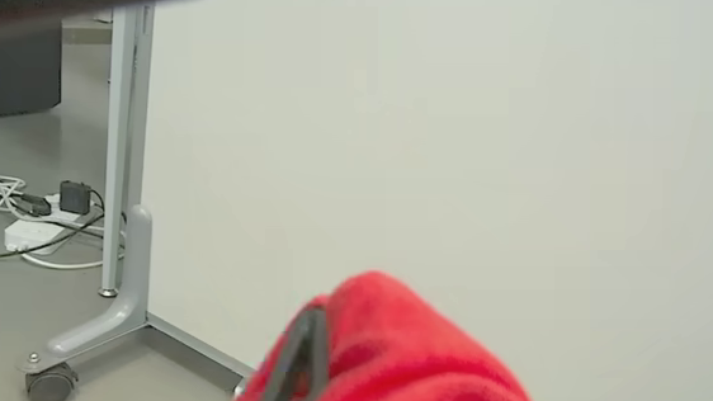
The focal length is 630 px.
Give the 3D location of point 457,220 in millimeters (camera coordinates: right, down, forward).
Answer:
(105, 22, 661)

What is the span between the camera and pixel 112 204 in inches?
41.56

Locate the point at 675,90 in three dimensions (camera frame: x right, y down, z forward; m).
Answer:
(0.267, -0.091, 0.544)

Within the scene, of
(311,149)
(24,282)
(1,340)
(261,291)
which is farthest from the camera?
(24,282)

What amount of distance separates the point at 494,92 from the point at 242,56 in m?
0.304

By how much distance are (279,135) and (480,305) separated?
1.000 ft

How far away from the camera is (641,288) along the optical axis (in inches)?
22.93

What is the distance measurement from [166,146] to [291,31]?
24.7cm

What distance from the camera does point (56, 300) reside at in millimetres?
1043

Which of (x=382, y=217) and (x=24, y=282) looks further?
(x=24, y=282)

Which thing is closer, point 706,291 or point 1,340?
point 706,291

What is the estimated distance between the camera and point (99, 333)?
86.0 centimetres

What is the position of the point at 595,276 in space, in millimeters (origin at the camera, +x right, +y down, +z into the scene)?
(230, 73, 601)

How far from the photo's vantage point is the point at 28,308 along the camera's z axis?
100.3cm

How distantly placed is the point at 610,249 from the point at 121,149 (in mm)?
784

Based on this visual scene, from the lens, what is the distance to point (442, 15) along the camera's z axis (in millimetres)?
631

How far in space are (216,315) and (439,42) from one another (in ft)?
1.563

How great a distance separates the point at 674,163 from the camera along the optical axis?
0.553 m

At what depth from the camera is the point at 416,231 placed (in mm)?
686

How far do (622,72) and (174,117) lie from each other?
53.5 centimetres

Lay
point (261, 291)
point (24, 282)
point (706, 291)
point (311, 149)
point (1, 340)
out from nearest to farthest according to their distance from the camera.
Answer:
1. point (706, 291)
2. point (311, 149)
3. point (261, 291)
4. point (1, 340)
5. point (24, 282)

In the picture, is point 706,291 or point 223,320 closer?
point 706,291

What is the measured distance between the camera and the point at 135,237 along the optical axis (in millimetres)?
893
